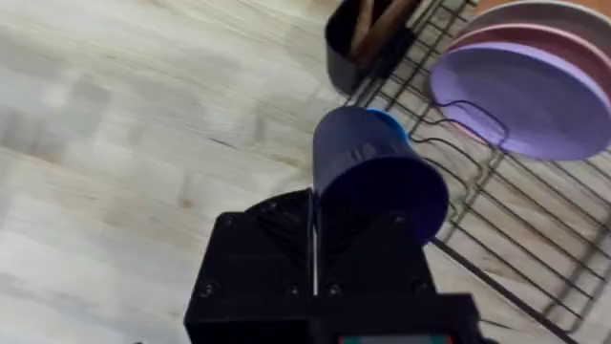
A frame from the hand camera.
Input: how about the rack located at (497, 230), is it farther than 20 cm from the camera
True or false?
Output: True.
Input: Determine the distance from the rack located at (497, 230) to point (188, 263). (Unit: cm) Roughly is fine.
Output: 39 cm.
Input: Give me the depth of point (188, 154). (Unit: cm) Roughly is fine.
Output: 43 cm.
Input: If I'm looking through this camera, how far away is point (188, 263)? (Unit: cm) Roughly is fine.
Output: 42 cm.
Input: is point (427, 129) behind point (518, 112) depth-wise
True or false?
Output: True.
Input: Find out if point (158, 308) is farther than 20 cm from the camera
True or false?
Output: True.
